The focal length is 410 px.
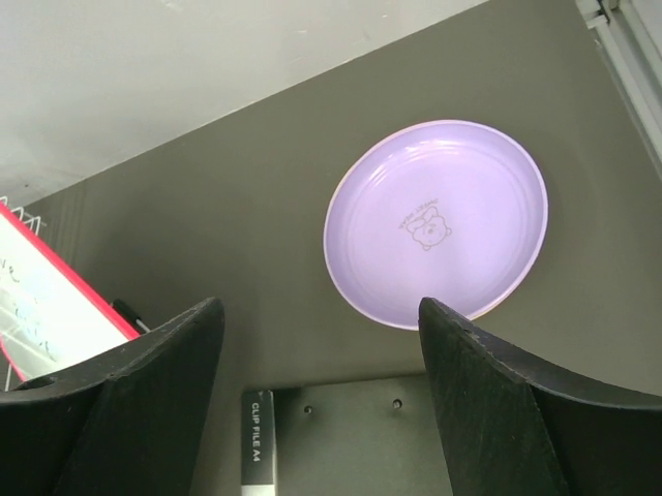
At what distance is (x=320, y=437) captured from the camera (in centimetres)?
37.0

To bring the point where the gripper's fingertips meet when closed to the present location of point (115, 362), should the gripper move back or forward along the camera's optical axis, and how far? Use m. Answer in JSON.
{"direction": "back", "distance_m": 0.062}

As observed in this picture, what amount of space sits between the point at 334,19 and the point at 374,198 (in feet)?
0.693

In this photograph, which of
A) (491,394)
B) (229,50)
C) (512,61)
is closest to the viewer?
(491,394)

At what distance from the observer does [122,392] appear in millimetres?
76

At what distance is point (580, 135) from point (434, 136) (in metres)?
0.128

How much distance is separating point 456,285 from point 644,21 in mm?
310

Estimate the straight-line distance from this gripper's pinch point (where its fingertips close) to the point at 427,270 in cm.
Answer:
23.5

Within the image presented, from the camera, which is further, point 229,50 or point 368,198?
point 229,50

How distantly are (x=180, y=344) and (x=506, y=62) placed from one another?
43.6 cm

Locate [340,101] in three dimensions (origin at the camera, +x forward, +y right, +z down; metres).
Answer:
(0.486, 0.012, -0.180)

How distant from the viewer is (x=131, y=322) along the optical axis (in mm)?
514

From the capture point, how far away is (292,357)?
41.4cm

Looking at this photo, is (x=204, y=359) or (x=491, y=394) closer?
(x=491, y=394)

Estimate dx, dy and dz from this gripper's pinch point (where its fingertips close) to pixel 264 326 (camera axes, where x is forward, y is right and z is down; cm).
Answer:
(29.0, -6.8, 6.1)

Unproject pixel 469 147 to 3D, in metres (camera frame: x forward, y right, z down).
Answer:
(0.375, 0.128, -0.097)

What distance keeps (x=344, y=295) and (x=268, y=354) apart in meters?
0.120

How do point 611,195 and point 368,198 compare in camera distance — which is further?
point 368,198

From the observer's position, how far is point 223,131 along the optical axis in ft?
1.825

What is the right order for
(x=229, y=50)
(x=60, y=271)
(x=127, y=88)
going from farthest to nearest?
(x=127, y=88) > (x=229, y=50) > (x=60, y=271)

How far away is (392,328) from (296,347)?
10.3 centimetres

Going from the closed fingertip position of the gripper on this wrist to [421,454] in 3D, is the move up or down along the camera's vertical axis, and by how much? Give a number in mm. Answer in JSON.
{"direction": "down", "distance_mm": 148}

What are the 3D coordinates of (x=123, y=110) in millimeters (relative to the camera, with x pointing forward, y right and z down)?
(537, -277, -189)

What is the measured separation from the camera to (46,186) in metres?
0.669

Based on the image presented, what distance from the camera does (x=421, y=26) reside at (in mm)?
464

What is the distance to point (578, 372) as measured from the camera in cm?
31.0

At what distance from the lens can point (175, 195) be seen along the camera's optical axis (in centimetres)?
55.9
